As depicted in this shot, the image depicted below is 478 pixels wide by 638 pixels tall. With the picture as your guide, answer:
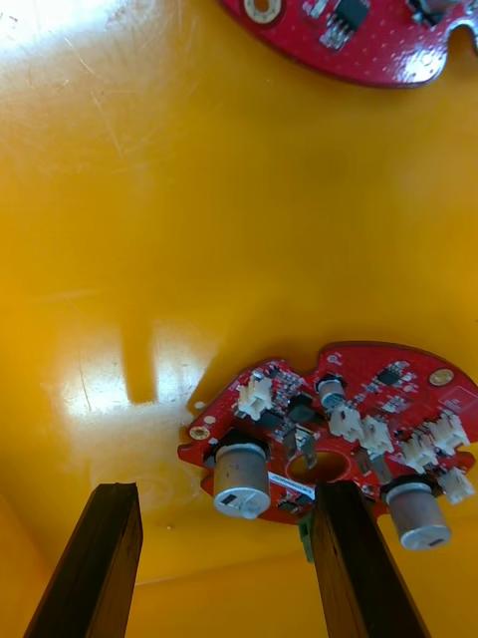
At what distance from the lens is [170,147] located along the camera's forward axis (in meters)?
0.086

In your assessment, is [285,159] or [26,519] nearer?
[285,159]

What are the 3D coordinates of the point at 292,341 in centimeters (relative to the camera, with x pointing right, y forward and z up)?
(1.8, 11.3, -0.9)

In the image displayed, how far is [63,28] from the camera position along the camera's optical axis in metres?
0.074

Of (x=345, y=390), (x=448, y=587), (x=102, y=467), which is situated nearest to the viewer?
(x=345, y=390)

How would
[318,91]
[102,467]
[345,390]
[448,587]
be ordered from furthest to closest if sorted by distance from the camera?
1. [448,587]
2. [102,467]
3. [345,390]
4. [318,91]

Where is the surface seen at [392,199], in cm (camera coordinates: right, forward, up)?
(4.0, 9.6, 2.7)

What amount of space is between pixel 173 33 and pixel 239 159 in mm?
27

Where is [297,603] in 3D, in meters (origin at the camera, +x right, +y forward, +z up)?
(0.027, 0.154, -0.117)

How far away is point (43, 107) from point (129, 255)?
0.118 ft

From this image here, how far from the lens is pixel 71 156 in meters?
0.085

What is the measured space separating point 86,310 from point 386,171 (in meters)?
0.083

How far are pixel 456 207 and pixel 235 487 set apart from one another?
3.67 inches

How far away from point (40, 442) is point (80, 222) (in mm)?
74

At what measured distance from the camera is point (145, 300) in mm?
103

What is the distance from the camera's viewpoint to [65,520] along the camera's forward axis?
14.1 centimetres

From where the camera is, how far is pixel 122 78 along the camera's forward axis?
7.9 centimetres

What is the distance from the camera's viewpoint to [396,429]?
0.382 ft

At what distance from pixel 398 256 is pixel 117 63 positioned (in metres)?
0.080

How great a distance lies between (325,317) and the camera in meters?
0.110

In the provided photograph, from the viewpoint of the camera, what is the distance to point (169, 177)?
0.292ft

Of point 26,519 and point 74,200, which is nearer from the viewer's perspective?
point 74,200

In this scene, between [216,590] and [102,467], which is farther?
[216,590]
